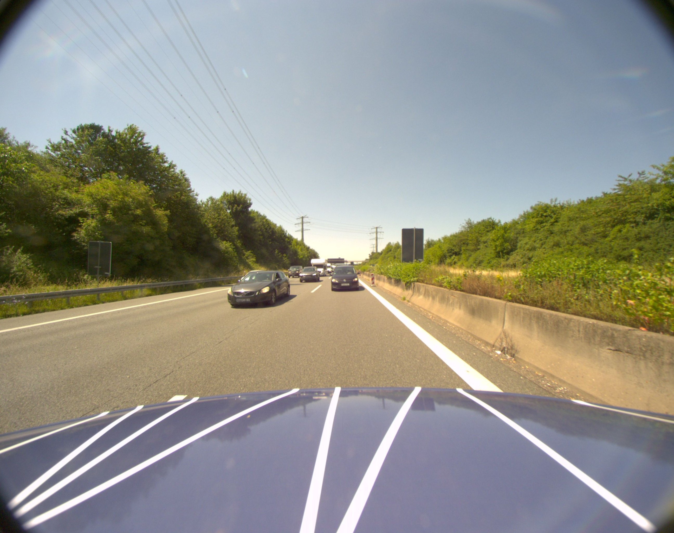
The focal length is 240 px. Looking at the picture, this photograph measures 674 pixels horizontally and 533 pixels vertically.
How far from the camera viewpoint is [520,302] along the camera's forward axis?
4.09 m

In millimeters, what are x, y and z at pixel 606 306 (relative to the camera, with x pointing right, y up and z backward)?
(2947, -407, -2601)

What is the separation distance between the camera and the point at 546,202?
115 ft

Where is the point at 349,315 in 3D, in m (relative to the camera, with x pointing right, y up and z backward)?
(0.37, -1.57, -8.01)

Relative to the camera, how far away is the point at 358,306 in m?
9.78

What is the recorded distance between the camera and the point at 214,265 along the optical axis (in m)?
32.5

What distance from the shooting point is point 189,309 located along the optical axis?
1020 centimetres

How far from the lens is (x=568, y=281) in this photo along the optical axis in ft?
13.5

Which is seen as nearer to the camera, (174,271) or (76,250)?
(76,250)

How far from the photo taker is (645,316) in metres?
2.26

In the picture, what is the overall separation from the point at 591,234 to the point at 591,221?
1.38 meters

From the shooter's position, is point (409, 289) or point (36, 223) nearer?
point (409, 289)

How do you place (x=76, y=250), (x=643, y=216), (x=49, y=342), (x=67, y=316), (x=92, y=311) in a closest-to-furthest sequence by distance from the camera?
(x=49, y=342) < (x=67, y=316) < (x=92, y=311) < (x=76, y=250) < (x=643, y=216)

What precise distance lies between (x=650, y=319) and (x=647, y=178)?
35.7 meters

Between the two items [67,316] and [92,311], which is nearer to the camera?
[67,316]

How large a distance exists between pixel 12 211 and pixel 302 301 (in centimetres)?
1941

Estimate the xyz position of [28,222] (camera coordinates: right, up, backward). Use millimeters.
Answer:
(-19470, 2904, -14892)

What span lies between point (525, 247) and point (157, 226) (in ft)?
144

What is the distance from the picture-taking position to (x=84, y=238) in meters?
15.6

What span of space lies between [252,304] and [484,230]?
176ft

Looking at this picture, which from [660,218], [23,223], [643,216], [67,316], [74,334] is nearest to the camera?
[74,334]

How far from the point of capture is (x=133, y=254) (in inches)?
698

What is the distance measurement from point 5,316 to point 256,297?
933cm
